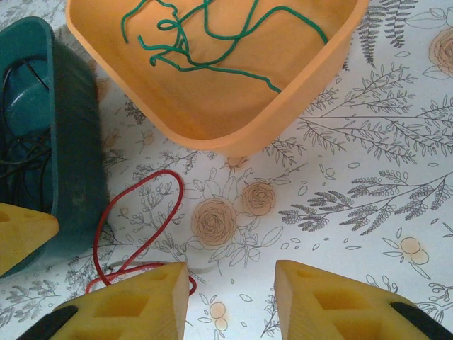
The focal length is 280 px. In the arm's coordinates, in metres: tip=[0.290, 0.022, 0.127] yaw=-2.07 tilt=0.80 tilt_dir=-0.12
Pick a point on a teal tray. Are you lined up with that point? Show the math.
Teal tray: pixel (64, 142)
Where the gripper would land if lowered vertically: (289, 262)
Error right in the image ≈ -0.166 m
Error up in the image ≈ 0.097 m
Image right, in the arm's axes = (cos(yaw), sin(yaw)) = (cos(-2.07), sin(-2.07)) = (-0.479, -0.878)
Image up, in the arm's axes = (-sin(yaw), cos(yaw)) = (0.878, -0.479)
Move = error right × image right + error up × image up = -0.166 × (-0.479, -0.878) + 0.097 × (0.878, -0.479) = (0.165, 0.099) m
Goal = tip + move = (0.290, 0.022) + (0.165, 0.099) = (0.455, 0.121) m
Distance to move = √(0.165² + 0.099²) = 0.192 m
Lined up (within 0.02 m)? 0.192 ≥ 0.02, so no
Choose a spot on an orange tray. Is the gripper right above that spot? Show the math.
Orange tray: pixel (212, 92)
Where the gripper would land if lowered vertically: (289, 262)
Error right in the image ≈ -0.054 m
Error up in the image ≈ 0.145 m
Image right, in the arm's axes = (cos(yaw), sin(yaw)) = (cos(-2.07), sin(-2.07)) = (-0.479, -0.878)
Image up, in the arm's axes = (-sin(yaw), cos(yaw)) = (0.878, -0.479)
Move = error right × image right + error up × image up = -0.054 × (-0.479, -0.878) + 0.145 × (0.878, -0.479) = (0.153, -0.022) m
Goal = tip + move = (0.290, 0.022) + (0.153, -0.022) = (0.443, 0.000) m
Distance to move = √(0.153² + (-0.022)²) = 0.155 m
Lined up (within 0.02 m)? 0.155 ≥ 0.02, so no
